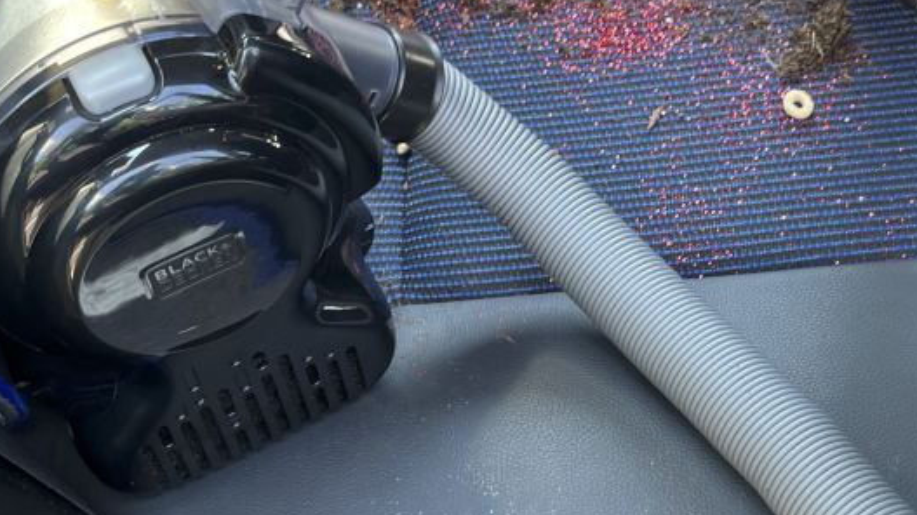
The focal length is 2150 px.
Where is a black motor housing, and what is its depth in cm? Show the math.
Position in the image: (183, 249)
Edges: (100, 474), (268, 21)
Apparent size = sqrt((268 - 100)^2 + (474 - 21)^2) = 483 px
Actual size ≈ 16.5 cm
Distance = focal length * actual size / apparent size = 2150 * 16.5 / 483 = 73.4 cm
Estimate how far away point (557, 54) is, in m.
0.94
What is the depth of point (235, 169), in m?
0.71
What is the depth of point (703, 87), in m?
0.93
